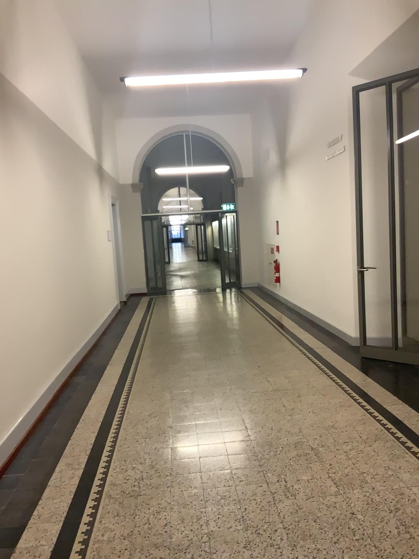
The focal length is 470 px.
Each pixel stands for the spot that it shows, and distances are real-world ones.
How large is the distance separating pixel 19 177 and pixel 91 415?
2.18m

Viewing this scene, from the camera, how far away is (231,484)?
2.88m

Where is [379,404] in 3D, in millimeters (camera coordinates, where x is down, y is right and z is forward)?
(1117, 1464, 3984)

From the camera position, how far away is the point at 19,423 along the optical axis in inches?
134

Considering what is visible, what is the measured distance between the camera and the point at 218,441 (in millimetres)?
3484

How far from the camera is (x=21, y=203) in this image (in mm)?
4098

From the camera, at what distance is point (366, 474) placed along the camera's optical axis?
114 inches

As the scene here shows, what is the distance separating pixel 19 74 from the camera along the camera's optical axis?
441cm

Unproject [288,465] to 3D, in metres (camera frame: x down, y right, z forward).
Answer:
(1.26, 0.52, 3.07)

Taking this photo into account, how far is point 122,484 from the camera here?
2.95m

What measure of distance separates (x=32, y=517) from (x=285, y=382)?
108 inches

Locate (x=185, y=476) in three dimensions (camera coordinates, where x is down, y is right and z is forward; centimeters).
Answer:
(131, -15, 301)

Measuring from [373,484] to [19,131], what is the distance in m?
3.87

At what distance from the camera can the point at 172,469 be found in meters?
3.10

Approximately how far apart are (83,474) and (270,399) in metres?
1.83

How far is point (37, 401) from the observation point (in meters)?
4.03
